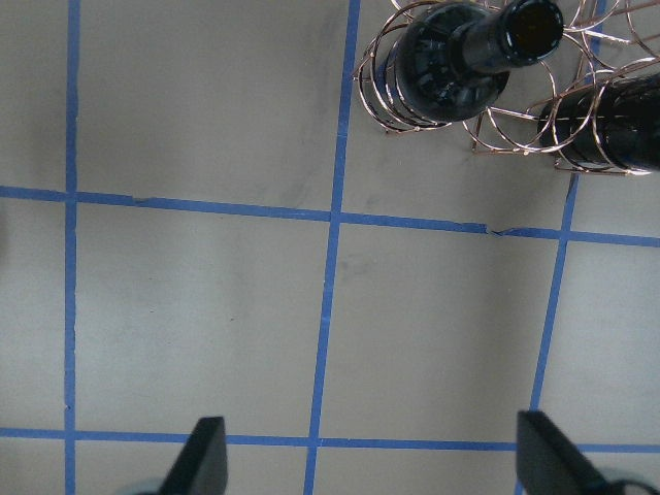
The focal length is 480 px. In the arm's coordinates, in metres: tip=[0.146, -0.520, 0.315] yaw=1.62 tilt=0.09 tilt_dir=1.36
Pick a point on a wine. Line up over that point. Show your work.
Wine: pixel (626, 116)
Spot straight below the gripper: (316, 270)
Error right in the image ~ 0.218 m
Error up in the image ~ 0.127 m
Image right, in the arm's axes = (cos(yaw), sin(yaw)) = (cos(1.62), sin(1.62)) = (-0.049, 0.999)
Image up, in the arm's axes = (-sin(yaw), cos(yaw)) = (-0.999, -0.049)
Move = error right * image right + error up * image up = 0.218 * (-0.049, 0.999) + 0.127 * (-0.999, -0.049) = (-0.138, 0.212) m
Target = tip + move = (0.146, -0.520) + (-0.138, 0.212) = (0.008, -0.308) m
Length of the move = sqrt((-0.138)**2 + 0.212**2) = 0.253 m
Lined up before moving (within 0.02 m)? 0.253 >= 0.02, so no
